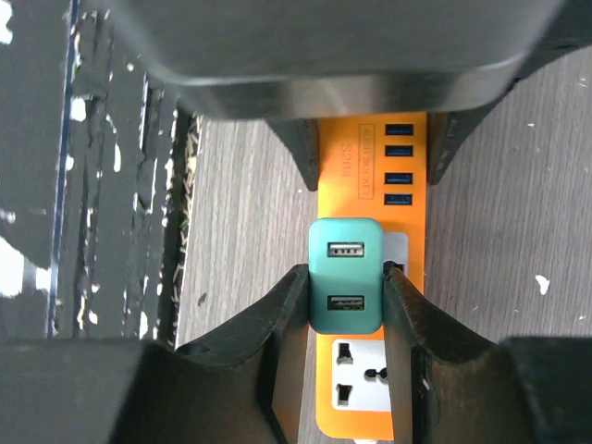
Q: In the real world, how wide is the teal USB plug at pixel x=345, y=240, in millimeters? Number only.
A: 24
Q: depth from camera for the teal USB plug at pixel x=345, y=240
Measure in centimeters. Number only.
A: 13.6
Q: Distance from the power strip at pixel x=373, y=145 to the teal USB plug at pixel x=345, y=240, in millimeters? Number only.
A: 59
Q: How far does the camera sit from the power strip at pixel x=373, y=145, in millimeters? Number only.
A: 177
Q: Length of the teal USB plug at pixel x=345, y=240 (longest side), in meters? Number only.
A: 0.039
